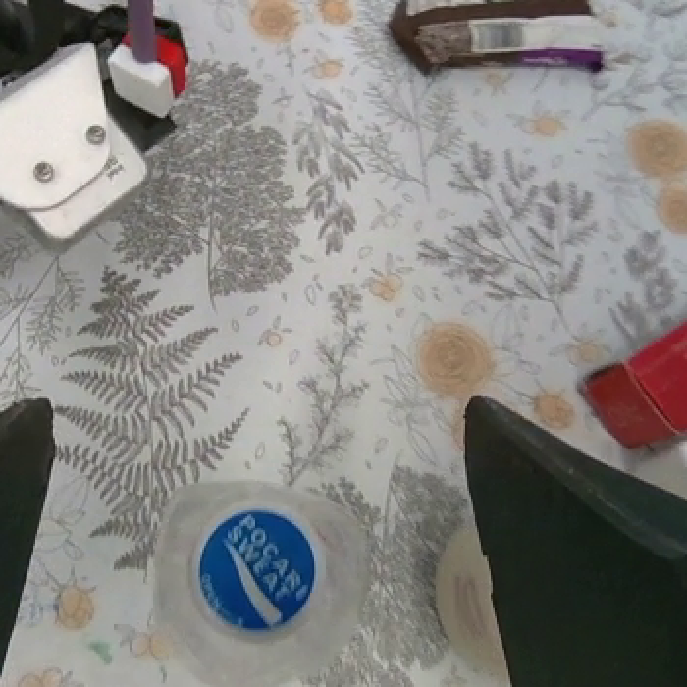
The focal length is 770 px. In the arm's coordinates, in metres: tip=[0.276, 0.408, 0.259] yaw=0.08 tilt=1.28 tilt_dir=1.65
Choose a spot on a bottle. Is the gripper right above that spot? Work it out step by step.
Bottle: at (260, 564)
Going straight down, the gripper lands at: (258, 554)
Offset right in the image ≈ 0.001 m
Offset up in the image ≈ -0.025 m
Image right, in the arm's axes = (cos(yaw), sin(yaw)) = (cos(0.08), sin(0.08)) = (0.997, 0.080)
Image up, in the arm's axes = (-sin(yaw), cos(yaw)) = (-0.080, 0.997)
Move = offset right * image right + offset up * image up = 0.001 * (0.997, 0.080) + (-0.025) * (-0.080, 0.997) = (0.003, -0.025) m
Goal = tip + move = (0.276, 0.408) + (0.003, -0.025) = (0.279, 0.383) m
Length of the move = sqrt(0.003^2 + (-0.025)^2) = 0.025 m
Lined up (within 0.02 m)? 0.025 >= 0.02, so no
